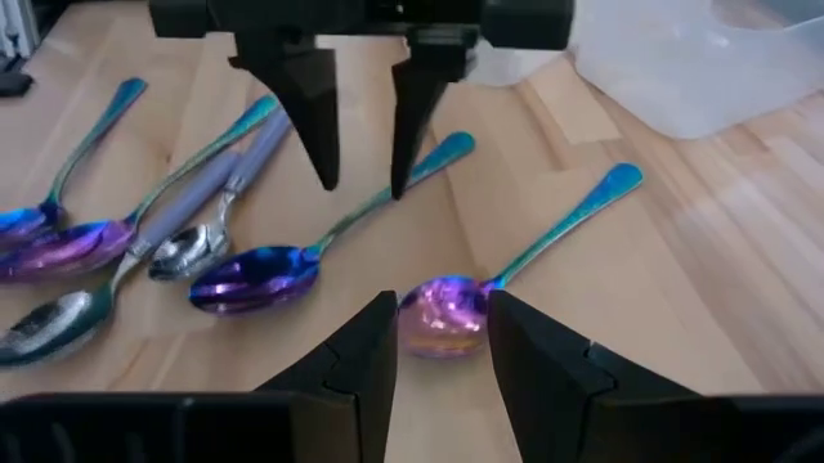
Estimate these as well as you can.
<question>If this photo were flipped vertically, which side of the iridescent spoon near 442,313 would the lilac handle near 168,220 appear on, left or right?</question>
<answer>left</answer>
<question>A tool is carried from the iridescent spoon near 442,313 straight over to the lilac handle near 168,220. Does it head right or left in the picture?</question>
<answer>left</answer>
